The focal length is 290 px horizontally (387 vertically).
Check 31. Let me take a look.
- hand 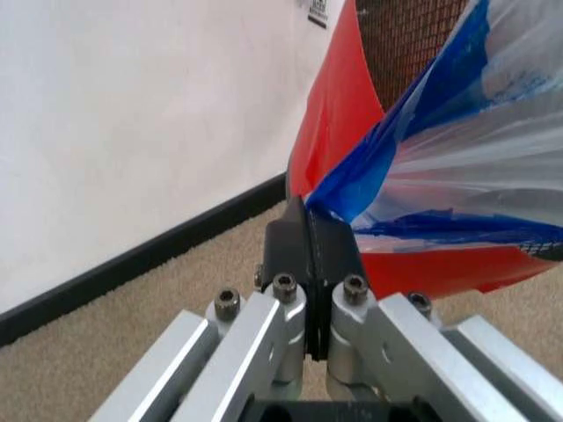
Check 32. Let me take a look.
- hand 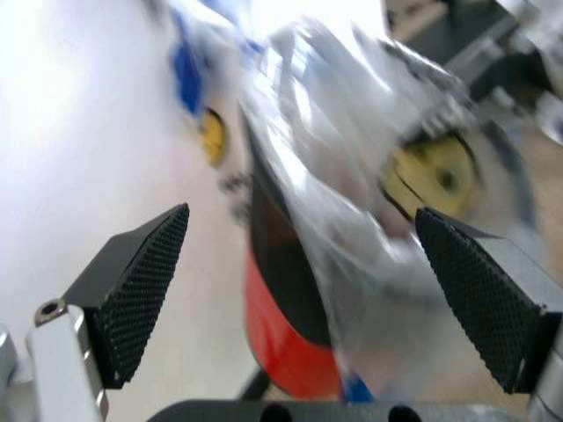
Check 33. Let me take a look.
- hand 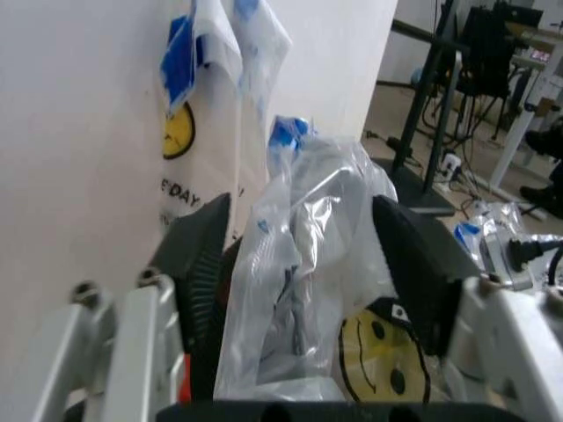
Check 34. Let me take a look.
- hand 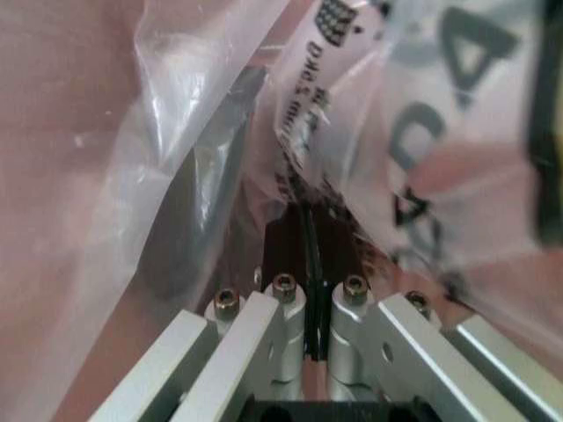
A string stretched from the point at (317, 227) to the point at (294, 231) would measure 0.9 centimetres.
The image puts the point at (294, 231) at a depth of 11.6 centimetres.
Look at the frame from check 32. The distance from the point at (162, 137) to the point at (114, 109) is 6.6 centimetres.
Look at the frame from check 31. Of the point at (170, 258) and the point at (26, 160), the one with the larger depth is the point at (170, 258).
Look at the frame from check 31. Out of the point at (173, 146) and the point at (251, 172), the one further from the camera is the point at (251, 172).
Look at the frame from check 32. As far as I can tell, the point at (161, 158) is 41.3 centimetres from the camera.
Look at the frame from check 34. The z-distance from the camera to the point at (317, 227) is 11.7 centimetres.
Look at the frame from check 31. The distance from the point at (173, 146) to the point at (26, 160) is 18.1 centimetres.
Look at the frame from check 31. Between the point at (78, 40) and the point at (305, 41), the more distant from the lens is the point at (305, 41).
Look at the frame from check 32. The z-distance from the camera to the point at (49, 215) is 34.0 centimetres.
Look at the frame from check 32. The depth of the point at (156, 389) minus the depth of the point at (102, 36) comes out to 9.1 centimetres.
